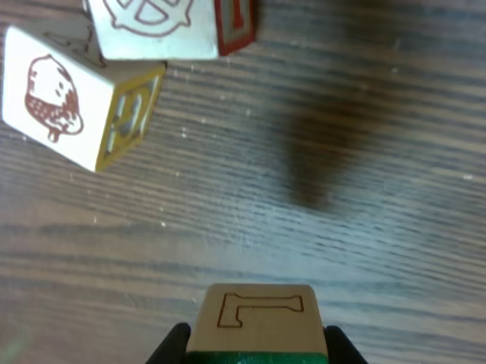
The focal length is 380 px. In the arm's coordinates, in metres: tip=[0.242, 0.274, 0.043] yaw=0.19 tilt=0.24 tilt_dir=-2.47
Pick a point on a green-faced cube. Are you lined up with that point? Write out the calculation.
Green-faced cube: at (255, 314)
Going straight down, the gripper lands at: (299, 231)
Error right in the picture ≈ -0.003 m
Error up in the picture ≈ 0.011 m (measured parallel to the ground, though from here the point appears below the landing spot)
Picture right, in the arm's axes = (cos(yaw), sin(yaw)) = (cos(0.19), sin(0.19)) = (0.982, 0.189)
Picture up, in the arm's axes = (-sin(yaw), cos(yaw)) = (-0.189, 0.982)
Move = error right * picture right + error up * picture up = -0.003 * (0.982, 0.189) + 0.011 * (-0.189, 0.982) = (-0.005, 0.010) m
Target = tip + move = (0.242, 0.274) + (-0.005, 0.010) = (0.237, 0.284) m
Distance to move = sqrt((-0.005)^2 + 0.010^2) = 0.011 m
Lined up (within 0.02 m)? 0.011 < 0.02, so yes
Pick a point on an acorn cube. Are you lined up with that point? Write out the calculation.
Acorn cube: at (64, 99)
Going straight down, the gripper lands at: (299, 231)
Error right in the picture ≈ -0.060 m
Error up in the picture ≈ 0.052 m
Picture right, in the arm's axes = (cos(yaw), sin(yaw)) = (cos(0.19), sin(0.19)) = (0.982, 0.189)
Picture up, in the arm's axes = (-sin(yaw), cos(yaw)) = (-0.189, 0.982)
Move = error right * picture right + error up * picture up = -0.060 * (0.982, 0.189) + 0.052 * (-0.189, 0.982) = (-0.069, 0.040) m
Target = tip + move = (0.242, 0.274) + (-0.069, 0.040) = (0.173, 0.314) m
Distance to move = sqrt((-0.069)^2 + 0.040^2) = 0.080 m
Lined up (within 0.02 m)? 0.080 >= 0.02, so no
